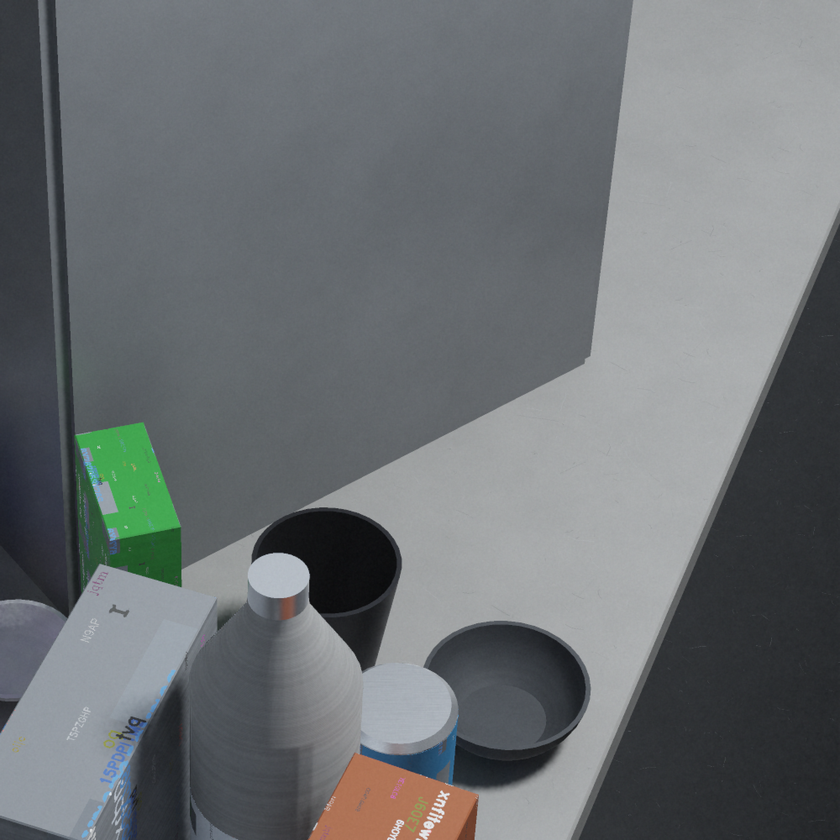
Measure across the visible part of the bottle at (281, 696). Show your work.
Real span ≈ 8.7 cm
Endpoints: (189, 696), (362, 696)
Span in the image = 362 - 189 = 173 px
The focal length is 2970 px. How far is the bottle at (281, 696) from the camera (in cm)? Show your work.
Distance from the camera = focal length · real span / span in the image = 2970 · 8.7 / 173 = 149.4 cm
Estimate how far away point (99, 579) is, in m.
1.568
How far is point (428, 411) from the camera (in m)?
1.934
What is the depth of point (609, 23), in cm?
181.0
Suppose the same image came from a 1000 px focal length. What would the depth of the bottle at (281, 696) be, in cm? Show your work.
Distance from the camera = focal length · real span / span in the image = 1000 · 8.7 / 173 = 50.3 cm
